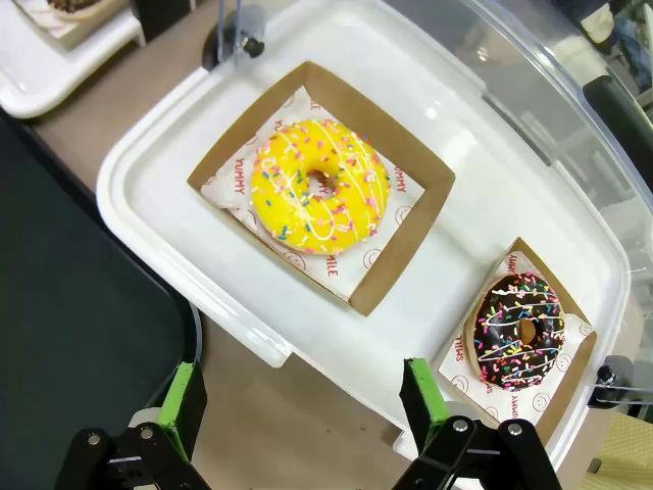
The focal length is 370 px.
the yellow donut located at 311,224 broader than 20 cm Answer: no
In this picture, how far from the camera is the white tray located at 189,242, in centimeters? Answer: Roughly 23.2 cm.
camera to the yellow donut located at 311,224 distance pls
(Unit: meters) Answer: I'd estimate 0.224 m.
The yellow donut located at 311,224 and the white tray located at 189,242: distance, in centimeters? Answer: The distance is about 8.3 cm.
